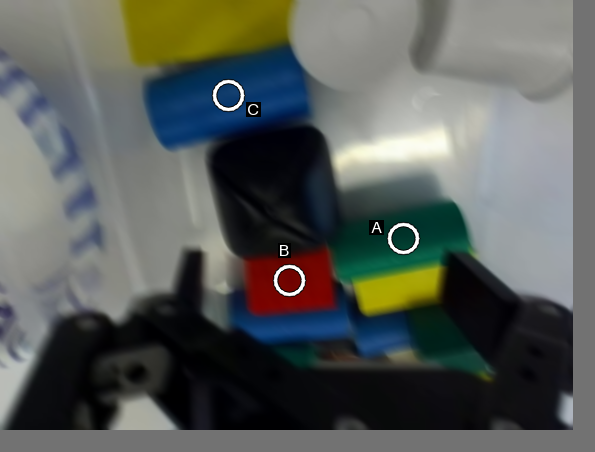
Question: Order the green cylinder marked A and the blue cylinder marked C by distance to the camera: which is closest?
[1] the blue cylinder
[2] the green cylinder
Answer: [1]

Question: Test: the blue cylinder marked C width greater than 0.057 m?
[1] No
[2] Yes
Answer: [1]

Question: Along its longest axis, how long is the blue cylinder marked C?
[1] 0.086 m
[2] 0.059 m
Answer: [2]

